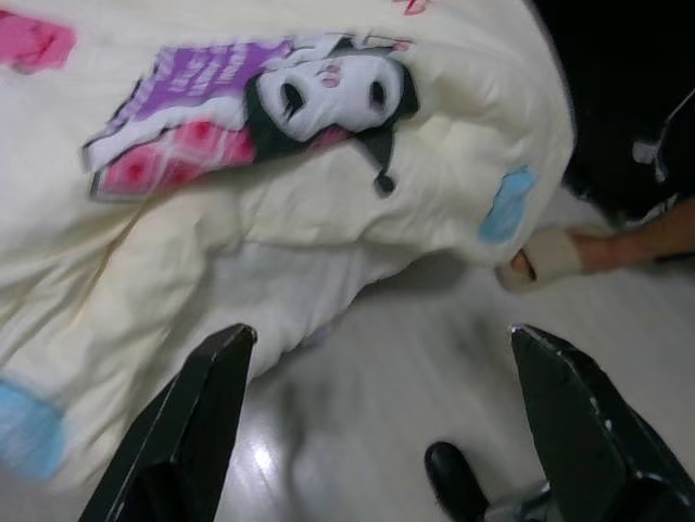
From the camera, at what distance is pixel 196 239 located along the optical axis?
305 millimetres

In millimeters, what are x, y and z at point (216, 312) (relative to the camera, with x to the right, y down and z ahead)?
(-112, 45, 363)

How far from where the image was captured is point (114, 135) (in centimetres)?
24.7

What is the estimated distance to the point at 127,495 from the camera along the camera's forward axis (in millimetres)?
63

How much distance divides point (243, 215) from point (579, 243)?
2.469ft

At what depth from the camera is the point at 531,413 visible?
3.99 inches

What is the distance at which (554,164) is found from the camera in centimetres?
51.0

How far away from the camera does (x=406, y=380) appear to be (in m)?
0.778

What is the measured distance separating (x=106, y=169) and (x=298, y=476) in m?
0.577

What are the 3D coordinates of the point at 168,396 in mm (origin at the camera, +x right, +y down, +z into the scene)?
(-33, 25, 78)

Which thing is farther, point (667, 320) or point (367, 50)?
point (667, 320)

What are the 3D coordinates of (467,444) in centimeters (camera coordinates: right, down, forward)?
(19.6, 31.5, 74.6)

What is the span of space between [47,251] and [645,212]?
1.015 m

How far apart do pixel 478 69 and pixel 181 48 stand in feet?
0.810

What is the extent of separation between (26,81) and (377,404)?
64.2 centimetres

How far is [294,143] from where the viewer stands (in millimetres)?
292

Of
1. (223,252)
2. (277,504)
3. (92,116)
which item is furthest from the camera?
(277,504)

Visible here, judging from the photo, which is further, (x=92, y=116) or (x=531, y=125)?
(x=531, y=125)

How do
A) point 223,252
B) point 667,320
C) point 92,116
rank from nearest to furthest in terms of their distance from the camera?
1. point 92,116
2. point 223,252
3. point 667,320

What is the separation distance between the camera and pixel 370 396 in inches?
29.71

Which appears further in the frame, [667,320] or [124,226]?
[667,320]

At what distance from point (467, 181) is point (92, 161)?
11.61 inches

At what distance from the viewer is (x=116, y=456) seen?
69mm
